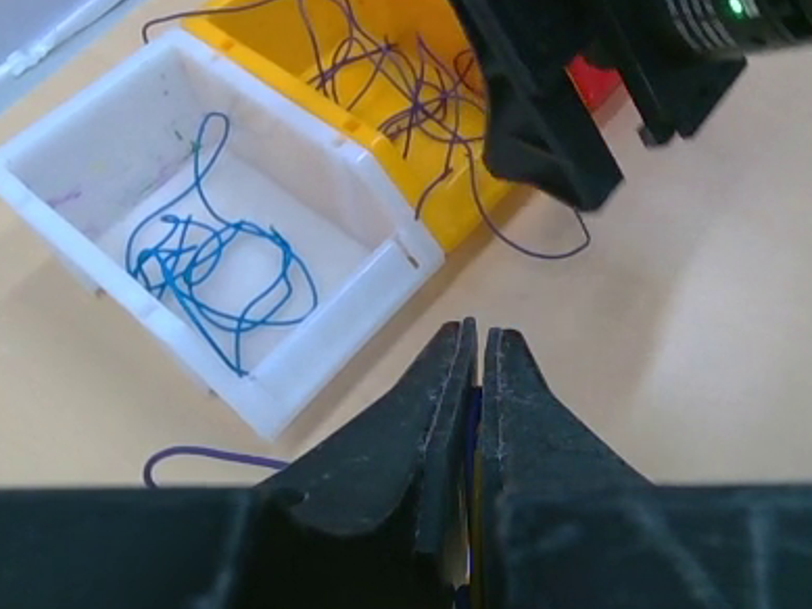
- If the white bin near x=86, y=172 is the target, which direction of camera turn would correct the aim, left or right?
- left
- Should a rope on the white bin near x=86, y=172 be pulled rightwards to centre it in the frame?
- yes
